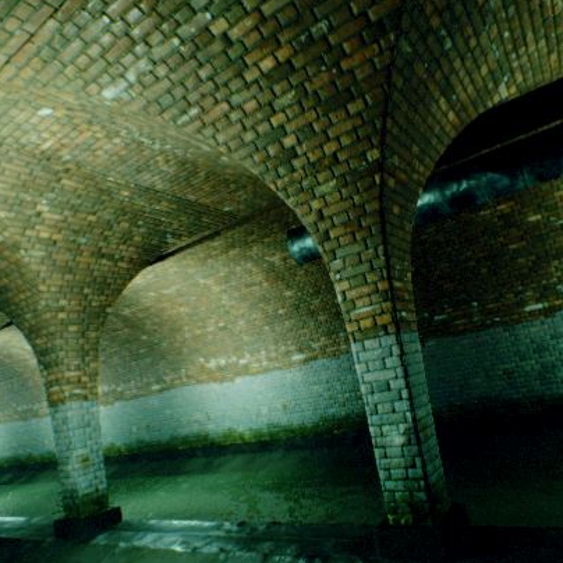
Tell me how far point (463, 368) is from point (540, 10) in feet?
18.9

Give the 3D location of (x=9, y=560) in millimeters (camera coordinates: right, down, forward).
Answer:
(-3740, 3882, 6142)

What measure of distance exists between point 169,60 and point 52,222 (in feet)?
10.3

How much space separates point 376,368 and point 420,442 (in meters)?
0.69

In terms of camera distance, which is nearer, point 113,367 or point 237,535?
point 237,535

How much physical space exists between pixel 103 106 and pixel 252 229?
3.95 meters

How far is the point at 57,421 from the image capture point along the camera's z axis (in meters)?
6.50

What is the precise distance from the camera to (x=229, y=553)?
4.24 metres

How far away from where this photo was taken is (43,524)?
7197 mm

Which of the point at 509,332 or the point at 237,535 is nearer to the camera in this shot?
the point at 237,535

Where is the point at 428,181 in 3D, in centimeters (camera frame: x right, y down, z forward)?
(200, -131, 601)

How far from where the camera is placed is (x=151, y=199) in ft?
21.1

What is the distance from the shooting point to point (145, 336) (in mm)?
12635

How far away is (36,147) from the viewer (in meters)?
4.96

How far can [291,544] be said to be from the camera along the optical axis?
414cm

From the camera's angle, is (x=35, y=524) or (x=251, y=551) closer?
(x=251, y=551)

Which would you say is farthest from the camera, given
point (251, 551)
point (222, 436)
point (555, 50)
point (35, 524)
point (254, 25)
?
point (222, 436)

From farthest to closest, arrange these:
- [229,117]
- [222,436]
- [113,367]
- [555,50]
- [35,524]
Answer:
[113,367]
[222,436]
[35,524]
[555,50]
[229,117]

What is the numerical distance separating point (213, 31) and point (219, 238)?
494cm

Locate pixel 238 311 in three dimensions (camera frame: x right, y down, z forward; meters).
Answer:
(-0.98, 0.77, 10.76)

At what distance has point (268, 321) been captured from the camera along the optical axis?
10.5 m

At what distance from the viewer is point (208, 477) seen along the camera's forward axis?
10156 millimetres

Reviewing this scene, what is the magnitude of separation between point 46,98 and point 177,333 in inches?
330
